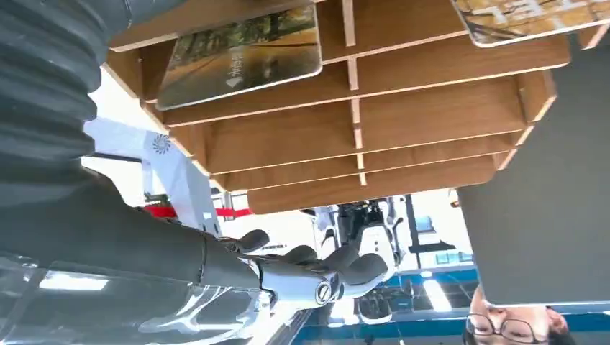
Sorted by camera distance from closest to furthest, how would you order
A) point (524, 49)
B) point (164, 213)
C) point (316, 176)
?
point (524, 49) < point (316, 176) < point (164, 213)

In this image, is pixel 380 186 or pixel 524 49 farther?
pixel 380 186

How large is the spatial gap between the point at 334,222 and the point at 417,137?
1865 mm

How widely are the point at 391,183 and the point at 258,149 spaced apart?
0.108m

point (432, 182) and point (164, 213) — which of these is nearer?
point (432, 182)

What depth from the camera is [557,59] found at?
0.478ft

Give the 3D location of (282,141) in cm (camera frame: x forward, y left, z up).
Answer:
(20.1, 1.5, 2.2)

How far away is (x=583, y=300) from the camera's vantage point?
211mm

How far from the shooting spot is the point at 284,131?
203 mm

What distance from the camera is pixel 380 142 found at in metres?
0.194

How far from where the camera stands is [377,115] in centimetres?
19.9

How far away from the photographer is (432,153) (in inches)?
8.40

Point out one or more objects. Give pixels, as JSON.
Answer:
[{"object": "card", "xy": [240, 54]}]

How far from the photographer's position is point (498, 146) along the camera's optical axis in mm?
206

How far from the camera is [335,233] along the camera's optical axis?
6.461ft

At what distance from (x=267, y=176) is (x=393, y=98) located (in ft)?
0.333

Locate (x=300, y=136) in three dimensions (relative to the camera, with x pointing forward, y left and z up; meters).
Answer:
(0.201, 0.003, 0.025)

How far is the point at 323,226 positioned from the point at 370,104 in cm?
180.2
